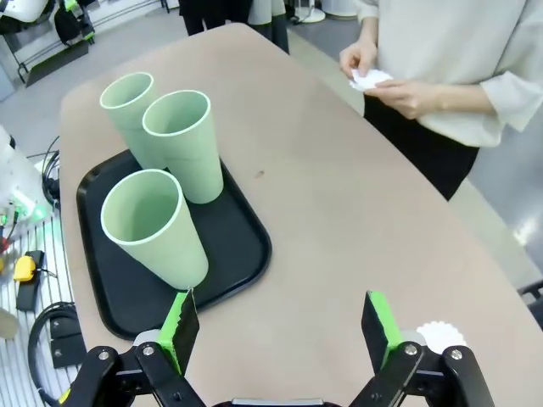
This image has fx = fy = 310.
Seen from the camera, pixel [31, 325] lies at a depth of fifty centimetres.
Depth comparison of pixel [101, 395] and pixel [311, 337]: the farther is pixel [311, 337].
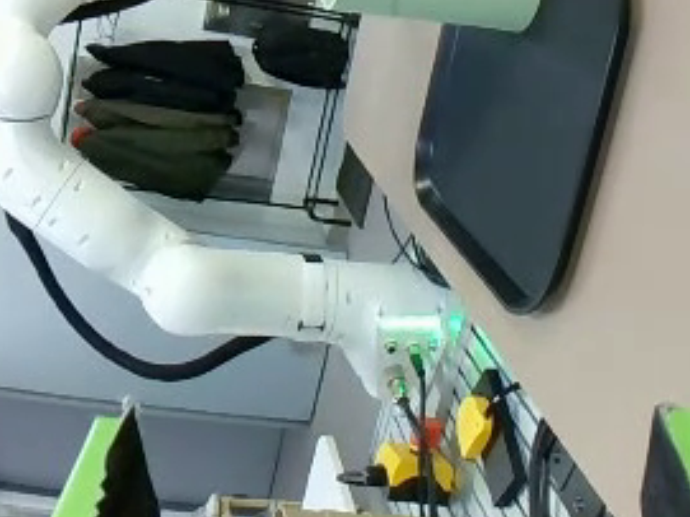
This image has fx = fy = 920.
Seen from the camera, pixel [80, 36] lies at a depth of four hundred twenty-two centimetres.
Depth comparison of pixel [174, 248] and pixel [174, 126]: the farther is pixel [174, 126].
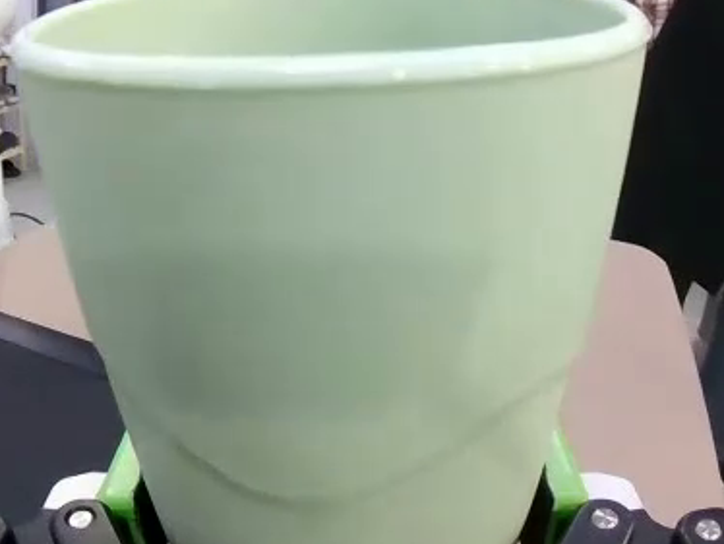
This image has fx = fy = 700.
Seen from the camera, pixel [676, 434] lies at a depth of forty-two centimetres.
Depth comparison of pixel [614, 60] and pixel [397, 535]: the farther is pixel [397, 535].
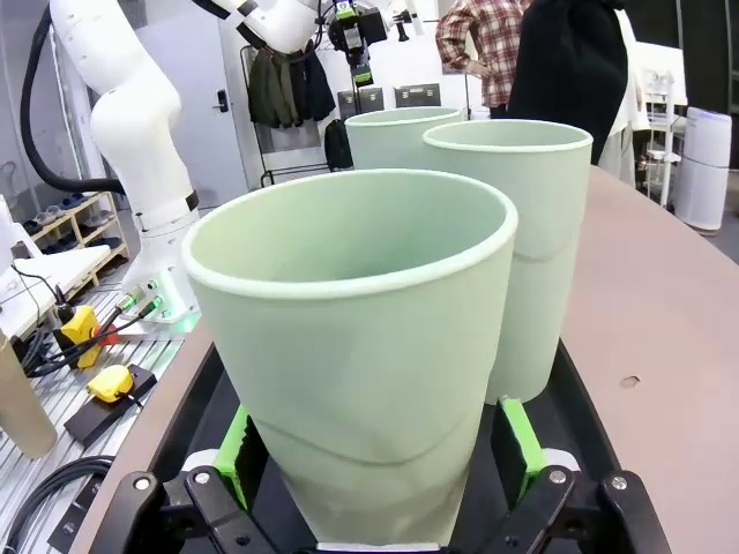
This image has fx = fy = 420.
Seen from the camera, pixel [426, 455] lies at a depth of nine centimetres.
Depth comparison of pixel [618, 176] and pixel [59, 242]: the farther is pixel [59, 242].
